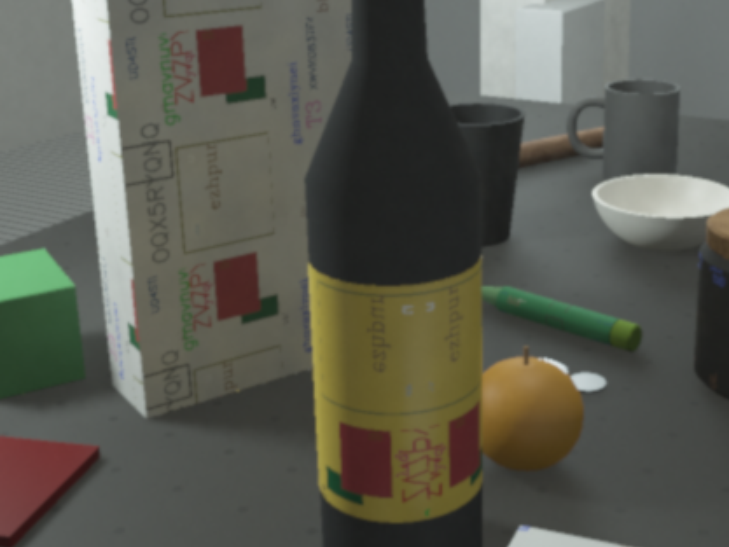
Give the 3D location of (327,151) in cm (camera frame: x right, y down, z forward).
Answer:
(-1.5, -5.0, 47.5)

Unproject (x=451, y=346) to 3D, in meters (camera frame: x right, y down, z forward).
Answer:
(0.037, 0.031, 0.491)

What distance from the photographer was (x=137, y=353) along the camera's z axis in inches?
27.05

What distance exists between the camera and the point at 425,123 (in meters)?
0.465

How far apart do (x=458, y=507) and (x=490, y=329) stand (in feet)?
0.942

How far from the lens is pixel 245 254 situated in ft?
2.296

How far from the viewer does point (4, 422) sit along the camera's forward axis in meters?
0.704

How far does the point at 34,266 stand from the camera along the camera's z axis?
764mm

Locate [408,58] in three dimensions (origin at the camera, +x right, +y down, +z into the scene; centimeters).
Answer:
(1.7, -8.7, 46.3)

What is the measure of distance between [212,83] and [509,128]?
32.7 cm

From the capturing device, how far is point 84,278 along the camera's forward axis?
91.9 cm

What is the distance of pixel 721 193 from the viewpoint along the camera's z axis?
37.42 inches

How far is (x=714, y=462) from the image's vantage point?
0.621 meters

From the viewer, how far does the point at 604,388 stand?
70.6cm
